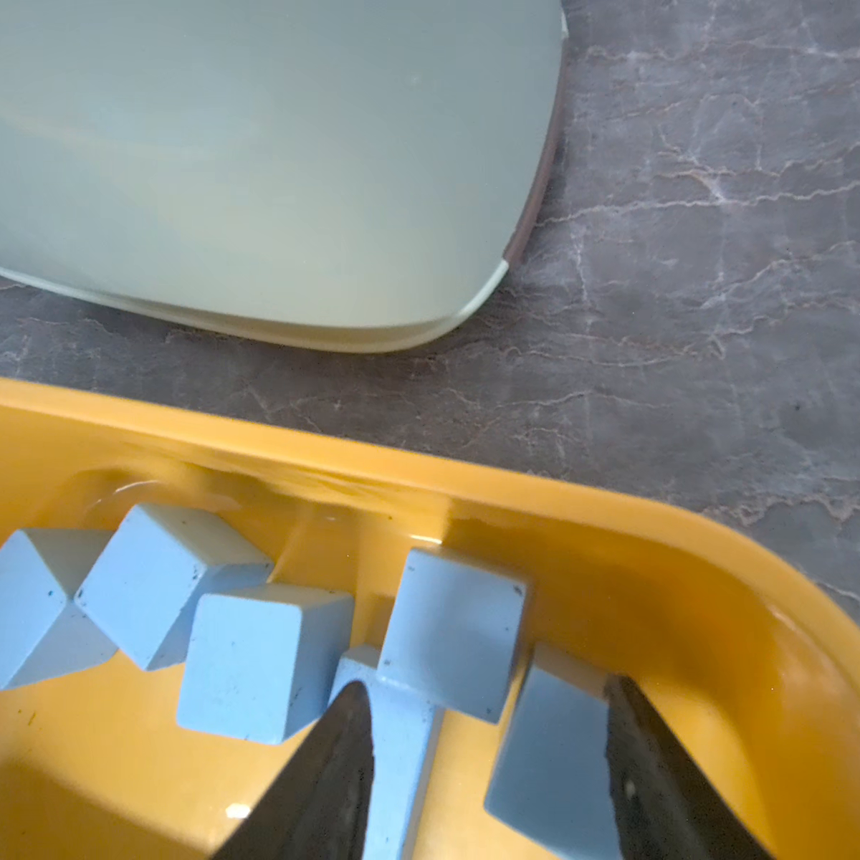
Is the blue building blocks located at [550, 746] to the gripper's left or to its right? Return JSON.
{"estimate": "right"}

